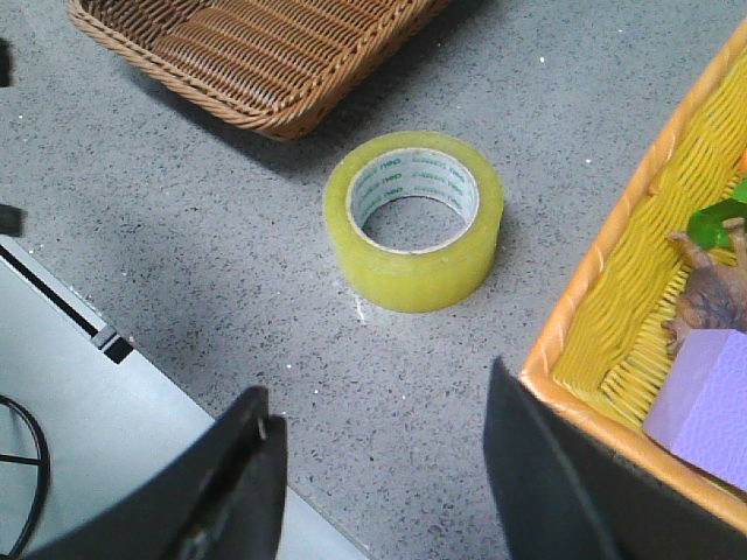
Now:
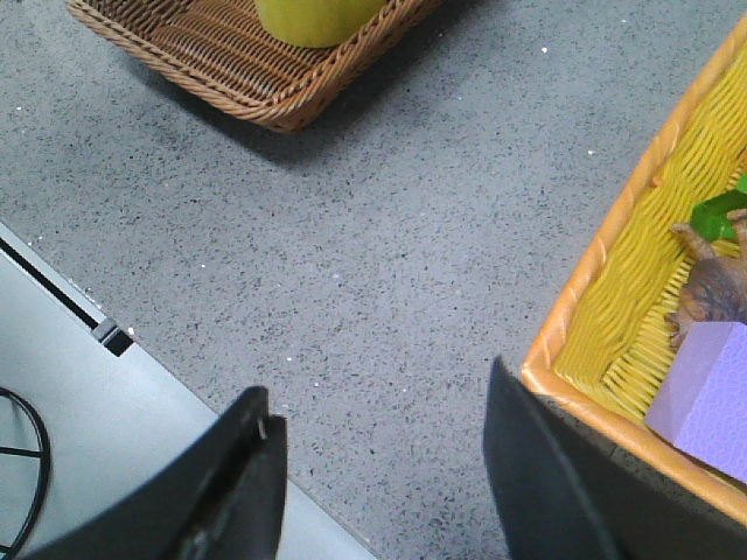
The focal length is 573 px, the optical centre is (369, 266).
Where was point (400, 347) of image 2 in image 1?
[400, 354]
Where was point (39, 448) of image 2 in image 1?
[37, 456]
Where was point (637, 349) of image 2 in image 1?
[635, 356]
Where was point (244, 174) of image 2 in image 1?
[244, 182]
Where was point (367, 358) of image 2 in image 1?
[366, 366]
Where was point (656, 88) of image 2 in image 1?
[652, 97]
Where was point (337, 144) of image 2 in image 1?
[337, 152]
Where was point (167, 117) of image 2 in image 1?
[168, 125]
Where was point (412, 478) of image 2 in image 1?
[411, 486]
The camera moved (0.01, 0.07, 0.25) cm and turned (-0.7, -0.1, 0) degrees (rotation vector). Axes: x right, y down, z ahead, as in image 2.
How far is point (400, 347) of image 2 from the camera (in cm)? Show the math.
Match in image 1: (400, 354)
Lens distortion: small
Without the rotation = (400, 354) rotated by (0.7, 0.1, 0) degrees = (401, 347)
Parallax in x = 401 - 400 = 1 px, too small to triangulate
Depth by eye ≈ 34.9 cm
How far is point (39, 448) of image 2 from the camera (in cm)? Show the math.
Match in image 1: (37, 456)
Lens distortion: small
Without the rotation = (37, 456) rotated by (0.7, 0.1, 0) degrees = (40, 448)
Parallax in x = 40 - 39 = 1 px, too small to triangulate
Depth by eye ≈ 122.2 cm
